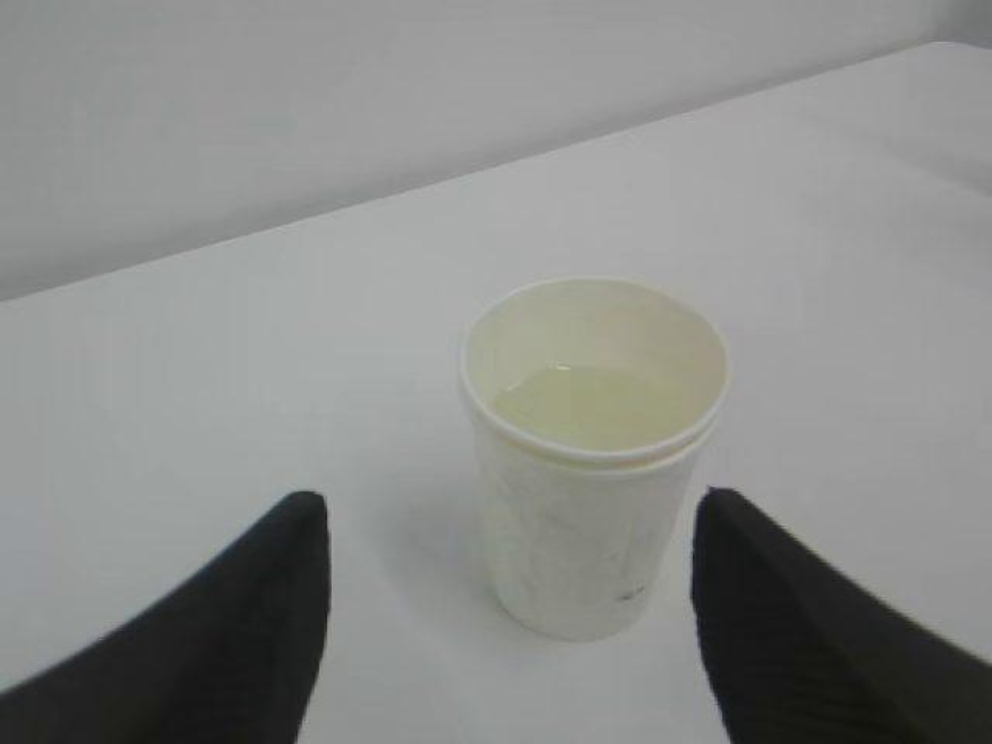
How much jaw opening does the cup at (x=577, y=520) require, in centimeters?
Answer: ~6.1 centimeters.
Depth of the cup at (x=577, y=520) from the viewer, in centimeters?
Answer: ~18.9 centimeters.
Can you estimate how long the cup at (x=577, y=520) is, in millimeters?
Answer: ~108 millimeters.
